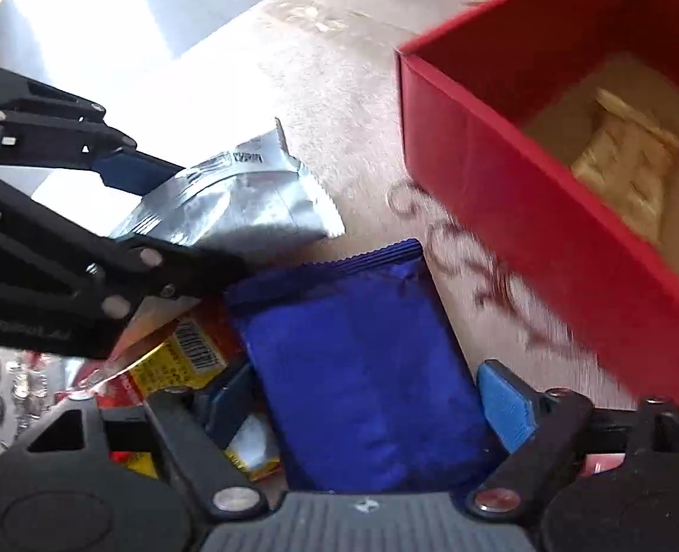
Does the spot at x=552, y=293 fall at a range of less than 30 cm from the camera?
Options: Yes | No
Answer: Yes
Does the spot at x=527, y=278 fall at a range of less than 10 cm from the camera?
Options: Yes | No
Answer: No
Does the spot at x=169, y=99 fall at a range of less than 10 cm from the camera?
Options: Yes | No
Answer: No
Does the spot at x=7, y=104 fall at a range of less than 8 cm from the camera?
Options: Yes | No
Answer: No
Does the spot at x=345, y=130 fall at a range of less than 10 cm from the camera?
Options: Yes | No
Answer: No
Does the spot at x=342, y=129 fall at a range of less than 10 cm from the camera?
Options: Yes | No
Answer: No
